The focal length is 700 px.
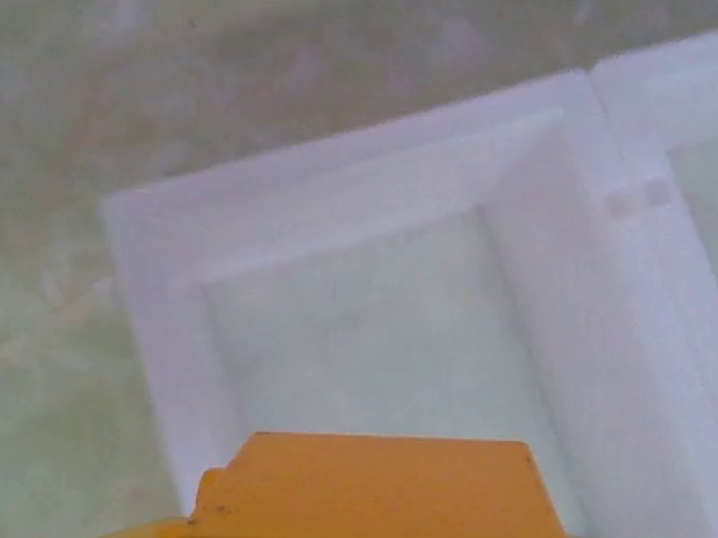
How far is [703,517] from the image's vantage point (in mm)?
155

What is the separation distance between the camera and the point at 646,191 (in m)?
0.167

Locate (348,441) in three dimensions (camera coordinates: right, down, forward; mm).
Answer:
(-1, 20, 81)

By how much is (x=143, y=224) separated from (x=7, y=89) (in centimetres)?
12.2

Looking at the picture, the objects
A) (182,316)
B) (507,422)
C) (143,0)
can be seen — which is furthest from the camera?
(143,0)

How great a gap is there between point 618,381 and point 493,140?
2.75 inches

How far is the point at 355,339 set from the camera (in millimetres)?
229

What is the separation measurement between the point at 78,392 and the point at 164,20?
13.3 centimetres

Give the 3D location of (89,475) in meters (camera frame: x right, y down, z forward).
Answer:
(-0.086, 0.066, 0.216)

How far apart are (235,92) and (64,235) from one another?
0.250 feet

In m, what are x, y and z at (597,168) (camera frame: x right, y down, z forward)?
(0.057, -0.024, 0.167)

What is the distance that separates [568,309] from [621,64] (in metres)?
0.066

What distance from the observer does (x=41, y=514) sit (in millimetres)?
213

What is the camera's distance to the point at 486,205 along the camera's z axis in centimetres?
23.3

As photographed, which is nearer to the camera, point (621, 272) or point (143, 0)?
point (621, 272)

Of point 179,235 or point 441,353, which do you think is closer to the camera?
point 179,235

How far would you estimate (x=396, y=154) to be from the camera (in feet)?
0.534

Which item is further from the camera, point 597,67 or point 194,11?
point 194,11

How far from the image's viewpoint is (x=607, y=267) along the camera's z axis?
0.549ft

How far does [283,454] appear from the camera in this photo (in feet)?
0.252

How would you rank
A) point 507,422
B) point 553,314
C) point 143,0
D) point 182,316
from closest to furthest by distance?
point 182,316 → point 553,314 → point 507,422 → point 143,0

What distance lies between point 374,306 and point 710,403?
4.22 inches

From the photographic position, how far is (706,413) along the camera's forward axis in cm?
15.7
